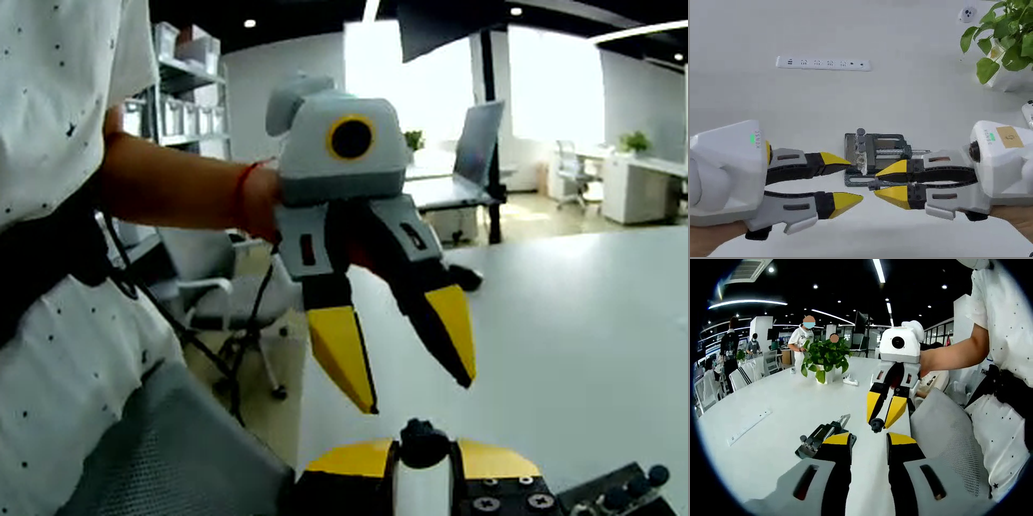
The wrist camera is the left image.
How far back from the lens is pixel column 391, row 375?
0.420 m

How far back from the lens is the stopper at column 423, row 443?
0.105 m

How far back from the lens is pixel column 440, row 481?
0.263 m

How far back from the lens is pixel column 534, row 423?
0.296 m

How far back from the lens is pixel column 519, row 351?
0.411 m

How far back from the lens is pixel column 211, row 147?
2.943 m

